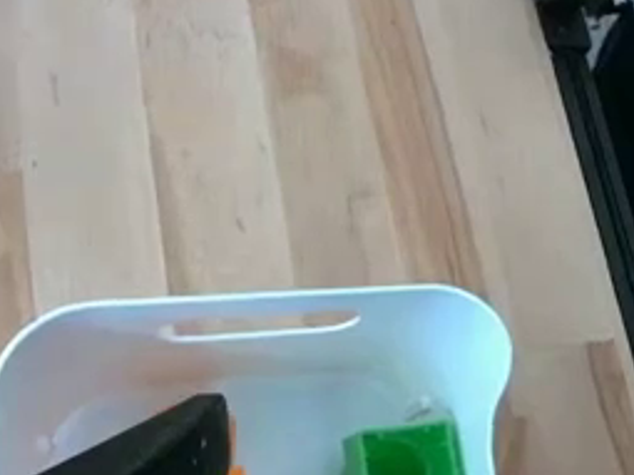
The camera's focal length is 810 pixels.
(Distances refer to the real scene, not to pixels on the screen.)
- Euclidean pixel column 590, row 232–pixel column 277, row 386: 158 mm
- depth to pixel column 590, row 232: 348 mm
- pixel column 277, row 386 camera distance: 288 mm
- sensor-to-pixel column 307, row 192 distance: 323 mm
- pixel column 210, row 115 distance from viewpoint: 325 mm
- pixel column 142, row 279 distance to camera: 296 mm
